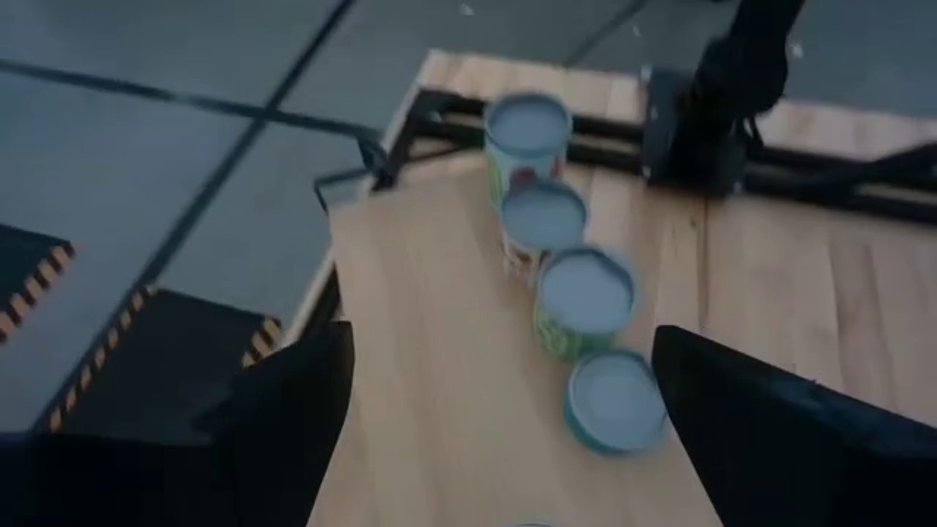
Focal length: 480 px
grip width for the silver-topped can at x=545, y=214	7.0 cm.
